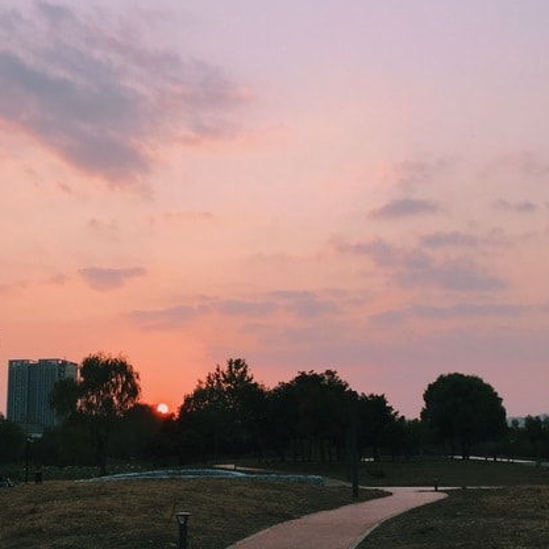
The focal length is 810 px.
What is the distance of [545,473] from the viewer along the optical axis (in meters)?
60.6

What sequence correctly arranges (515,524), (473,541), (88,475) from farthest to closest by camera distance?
(88,475) → (515,524) → (473,541)

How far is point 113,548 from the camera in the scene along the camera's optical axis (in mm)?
16469

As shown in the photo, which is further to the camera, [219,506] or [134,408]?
[134,408]

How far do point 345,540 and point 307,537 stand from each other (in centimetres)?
95

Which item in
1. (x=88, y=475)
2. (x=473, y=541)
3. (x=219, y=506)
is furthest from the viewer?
(x=88, y=475)

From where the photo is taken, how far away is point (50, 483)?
35.3 m

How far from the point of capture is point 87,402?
217 ft

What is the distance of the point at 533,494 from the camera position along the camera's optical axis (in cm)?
3039

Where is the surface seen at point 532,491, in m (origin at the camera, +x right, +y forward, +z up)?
(10.25, 31.87, -8.64)

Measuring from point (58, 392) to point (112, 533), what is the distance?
165 feet

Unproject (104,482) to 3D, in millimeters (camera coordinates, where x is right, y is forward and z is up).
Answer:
(-7369, 35103, -9044)

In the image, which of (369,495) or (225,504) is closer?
(225,504)

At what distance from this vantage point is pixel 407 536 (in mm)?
18268

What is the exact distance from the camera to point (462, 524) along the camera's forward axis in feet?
65.9

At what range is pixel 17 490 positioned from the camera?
32065 mm

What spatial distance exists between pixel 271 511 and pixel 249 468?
4821 cm

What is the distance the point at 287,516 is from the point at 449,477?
34795mm

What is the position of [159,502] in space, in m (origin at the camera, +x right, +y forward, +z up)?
(-3.48, 24.56, -6.94)

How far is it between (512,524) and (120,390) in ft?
167

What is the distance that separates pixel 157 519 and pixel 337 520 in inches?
199

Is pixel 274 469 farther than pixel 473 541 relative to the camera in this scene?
Yes

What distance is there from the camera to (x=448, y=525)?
19.9m
